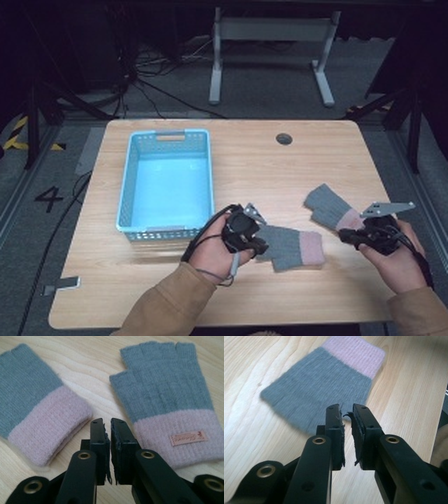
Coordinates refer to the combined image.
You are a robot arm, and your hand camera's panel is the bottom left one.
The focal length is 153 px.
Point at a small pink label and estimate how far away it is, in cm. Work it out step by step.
Position in the image: (189, 437)
Edges: (171, 440), (203, 435)
Size in pixels = √((203 - 171)² + (440 - 435)²) = 32 px
Physical size ≈ 3.0 cm
Distance = focal length · physical size / size in pixels = 153 · 3.0 / 32 = 14.3 cm
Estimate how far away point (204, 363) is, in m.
0.19
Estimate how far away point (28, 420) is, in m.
0.16
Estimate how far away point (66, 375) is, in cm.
19.4
